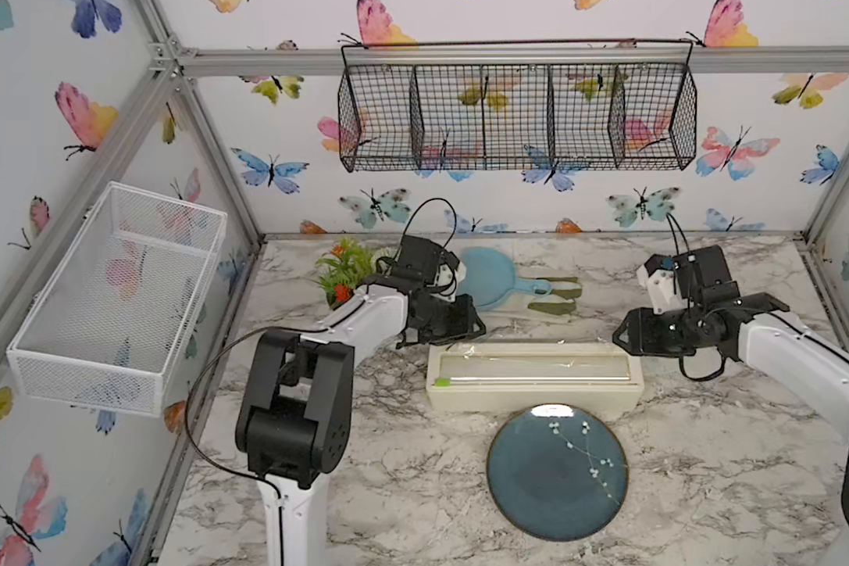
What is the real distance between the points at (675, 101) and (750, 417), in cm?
53.9
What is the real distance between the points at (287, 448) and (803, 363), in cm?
50.1
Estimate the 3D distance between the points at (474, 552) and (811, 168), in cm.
93.8
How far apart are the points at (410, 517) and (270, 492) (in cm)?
33.3
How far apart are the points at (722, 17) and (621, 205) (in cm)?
39.8
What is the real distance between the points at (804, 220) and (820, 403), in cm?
79.7
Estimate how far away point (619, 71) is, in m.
0.941
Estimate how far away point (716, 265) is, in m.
0.733
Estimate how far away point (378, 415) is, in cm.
97.3
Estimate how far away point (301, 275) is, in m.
1.167
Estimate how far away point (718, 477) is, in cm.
90.8
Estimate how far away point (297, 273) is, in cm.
116.9
